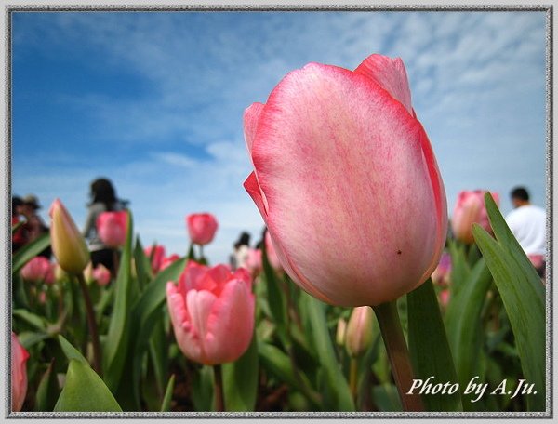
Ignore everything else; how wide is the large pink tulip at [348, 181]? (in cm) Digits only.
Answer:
5.3
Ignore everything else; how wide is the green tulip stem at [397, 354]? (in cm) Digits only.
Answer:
0.6
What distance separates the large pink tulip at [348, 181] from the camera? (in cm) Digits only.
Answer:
20.7
